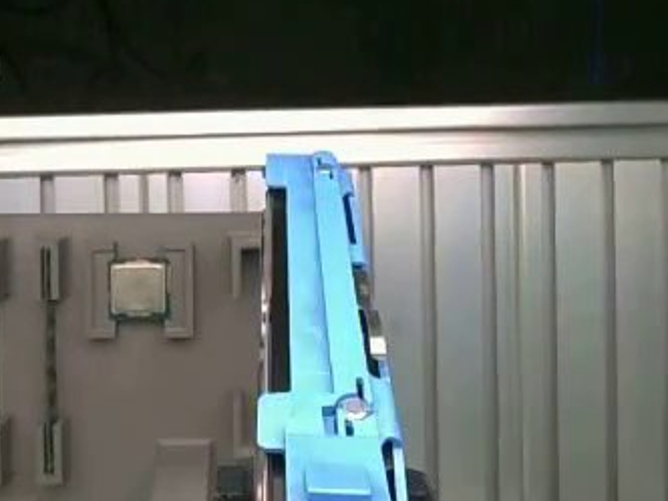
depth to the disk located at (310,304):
169 millimeters.
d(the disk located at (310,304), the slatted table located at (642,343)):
428 millimeters.
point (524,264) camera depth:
526 millimeters.
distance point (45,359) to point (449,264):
259 millimeters.
